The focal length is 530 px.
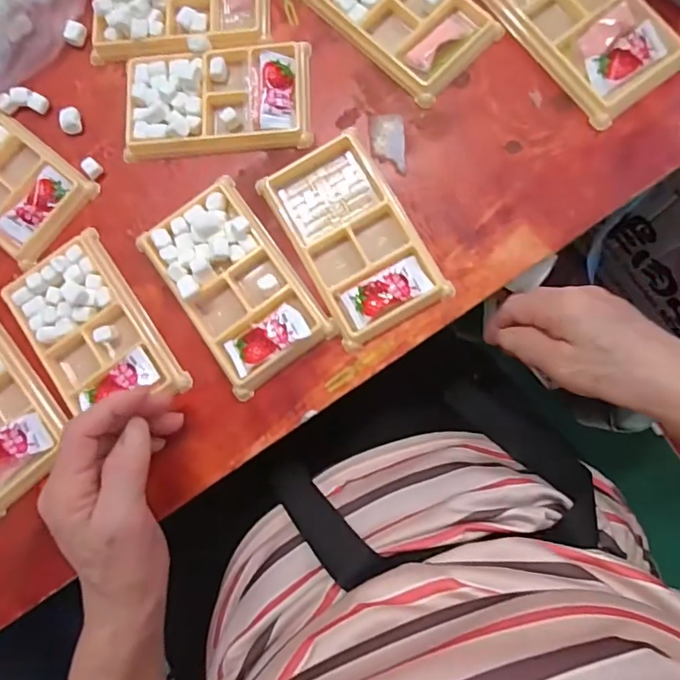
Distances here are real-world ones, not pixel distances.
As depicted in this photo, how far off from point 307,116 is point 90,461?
265 mm

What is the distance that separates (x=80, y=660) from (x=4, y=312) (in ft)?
0.769

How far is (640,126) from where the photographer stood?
345 mm

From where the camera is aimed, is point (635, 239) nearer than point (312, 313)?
No

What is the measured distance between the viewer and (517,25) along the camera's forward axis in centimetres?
35.7

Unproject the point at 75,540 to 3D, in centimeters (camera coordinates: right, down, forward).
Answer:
(-13.9, 10.6, 29.1)

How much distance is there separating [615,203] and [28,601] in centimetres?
47.1

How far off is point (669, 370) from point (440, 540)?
5.91 inches

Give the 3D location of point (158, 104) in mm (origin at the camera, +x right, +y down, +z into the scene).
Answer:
(-130, -169, 383)

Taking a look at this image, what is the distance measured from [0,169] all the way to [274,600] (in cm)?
36.1

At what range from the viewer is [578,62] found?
34.9cm

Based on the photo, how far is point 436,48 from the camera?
36.2 cm

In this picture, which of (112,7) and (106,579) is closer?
(106,579)

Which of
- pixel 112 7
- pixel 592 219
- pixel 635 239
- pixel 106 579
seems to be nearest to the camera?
pixel 106 579

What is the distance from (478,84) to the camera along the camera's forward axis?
0.364 meters

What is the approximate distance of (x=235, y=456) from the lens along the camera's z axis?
35.6cm

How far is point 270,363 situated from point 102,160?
20.1 cm

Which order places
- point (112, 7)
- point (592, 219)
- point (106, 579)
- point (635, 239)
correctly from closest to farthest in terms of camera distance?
point (106, 579)
point (592, 219)
point (112, 7)
point (635, 239)

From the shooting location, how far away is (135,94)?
0.388 meters

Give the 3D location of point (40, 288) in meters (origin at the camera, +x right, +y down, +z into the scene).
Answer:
(-0.209, -0.037, 0.380)

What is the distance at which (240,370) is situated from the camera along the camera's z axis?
1.167ft

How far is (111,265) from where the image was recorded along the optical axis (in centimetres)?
38.1

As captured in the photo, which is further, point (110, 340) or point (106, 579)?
point (110, 340)
